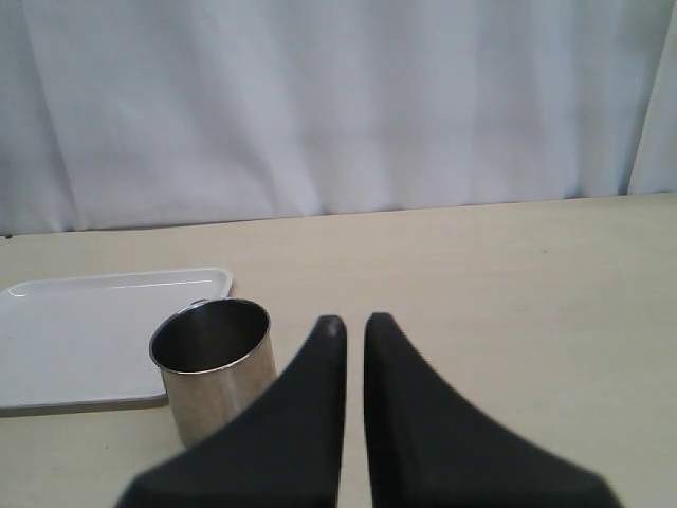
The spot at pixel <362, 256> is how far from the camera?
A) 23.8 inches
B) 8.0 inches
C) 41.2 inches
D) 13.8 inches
A)

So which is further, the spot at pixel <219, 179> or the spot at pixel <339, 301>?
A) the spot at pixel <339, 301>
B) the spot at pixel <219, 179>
B)

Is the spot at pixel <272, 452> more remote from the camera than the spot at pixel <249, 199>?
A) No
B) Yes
A)

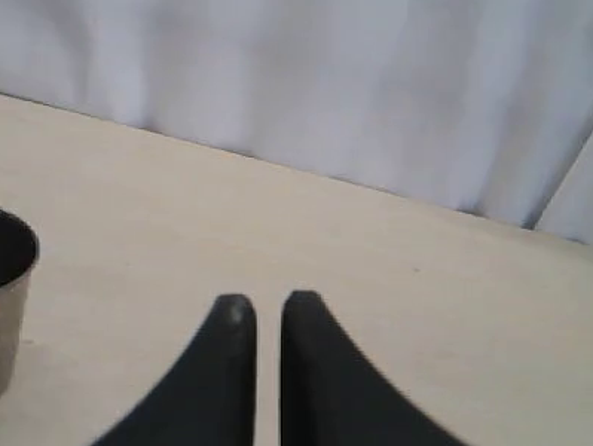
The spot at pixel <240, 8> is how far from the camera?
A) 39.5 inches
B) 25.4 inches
B)

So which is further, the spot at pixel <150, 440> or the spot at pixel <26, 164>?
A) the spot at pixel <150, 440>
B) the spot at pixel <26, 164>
B)

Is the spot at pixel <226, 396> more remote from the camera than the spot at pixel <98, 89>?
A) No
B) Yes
A)

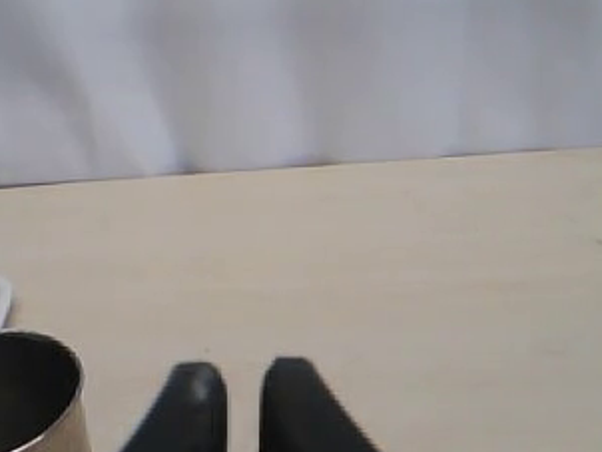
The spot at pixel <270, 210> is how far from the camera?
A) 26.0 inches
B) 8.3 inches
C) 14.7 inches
A)

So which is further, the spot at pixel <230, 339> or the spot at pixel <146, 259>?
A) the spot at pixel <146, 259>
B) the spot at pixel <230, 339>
A)

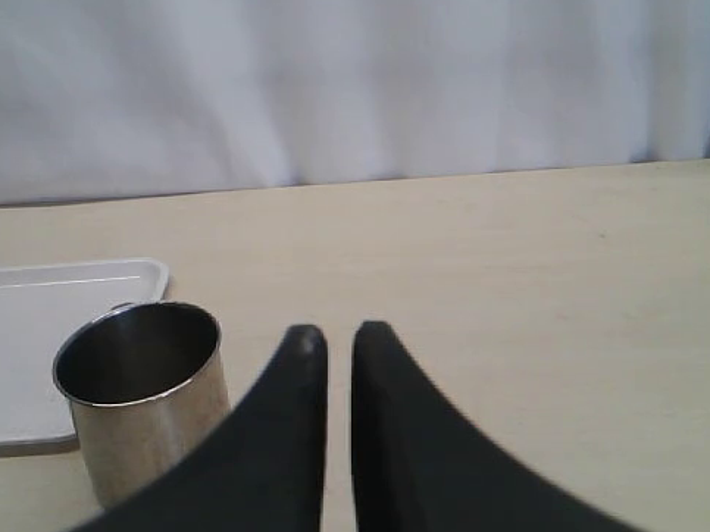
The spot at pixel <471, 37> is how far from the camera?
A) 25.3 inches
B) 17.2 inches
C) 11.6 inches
A)

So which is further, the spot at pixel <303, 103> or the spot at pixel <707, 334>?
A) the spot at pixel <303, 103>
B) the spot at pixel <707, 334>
A)

